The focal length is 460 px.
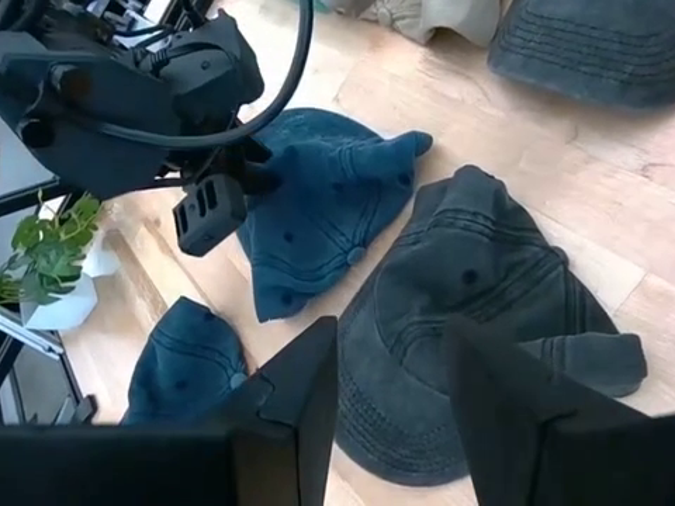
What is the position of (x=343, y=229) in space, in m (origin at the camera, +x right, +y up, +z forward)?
(0.005, 0.019, 0.369)

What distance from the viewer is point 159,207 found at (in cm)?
57.3

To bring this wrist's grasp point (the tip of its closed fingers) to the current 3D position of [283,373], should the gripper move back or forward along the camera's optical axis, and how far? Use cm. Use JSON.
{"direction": "back", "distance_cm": 3.5}

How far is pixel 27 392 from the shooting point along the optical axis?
254.1 cm

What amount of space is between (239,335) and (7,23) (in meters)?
0.30

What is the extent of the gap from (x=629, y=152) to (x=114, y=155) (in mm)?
291

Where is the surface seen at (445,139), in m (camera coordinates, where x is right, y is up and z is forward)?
(0.084, 0.088, 0.354)

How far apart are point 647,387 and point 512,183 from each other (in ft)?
0.48

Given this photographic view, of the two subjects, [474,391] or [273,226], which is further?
[273,226]

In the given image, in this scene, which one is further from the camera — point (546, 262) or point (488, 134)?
point (488, 134)

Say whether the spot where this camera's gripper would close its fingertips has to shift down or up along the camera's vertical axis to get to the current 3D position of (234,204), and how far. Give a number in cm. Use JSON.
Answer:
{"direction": "up", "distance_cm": 4.9}

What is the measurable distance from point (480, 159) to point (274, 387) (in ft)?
0.99

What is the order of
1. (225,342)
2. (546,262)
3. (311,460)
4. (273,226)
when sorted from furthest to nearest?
(225,342)
(273,226)
(546,262)
(311,460)

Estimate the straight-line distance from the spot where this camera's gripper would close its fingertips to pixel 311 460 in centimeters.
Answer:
4.5

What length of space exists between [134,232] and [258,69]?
392 mm

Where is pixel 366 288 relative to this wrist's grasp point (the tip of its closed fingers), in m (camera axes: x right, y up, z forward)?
(0.010, -0.007, 0.224)

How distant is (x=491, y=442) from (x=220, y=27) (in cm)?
28.3

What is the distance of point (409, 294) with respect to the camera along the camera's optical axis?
0.28 metres

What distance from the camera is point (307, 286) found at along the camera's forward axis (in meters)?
0.36

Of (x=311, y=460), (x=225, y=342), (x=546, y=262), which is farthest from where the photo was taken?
(x=225, y=342)

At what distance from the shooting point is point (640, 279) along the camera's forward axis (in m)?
0.26

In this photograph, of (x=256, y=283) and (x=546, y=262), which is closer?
(x=546, y=262)

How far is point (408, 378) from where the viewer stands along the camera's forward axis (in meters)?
0.27

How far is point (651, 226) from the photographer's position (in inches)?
10.21

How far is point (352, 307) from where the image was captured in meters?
0.34

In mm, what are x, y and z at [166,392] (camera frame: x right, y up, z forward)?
(-158, -130, 418)

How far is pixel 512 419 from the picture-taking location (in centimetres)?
6.7
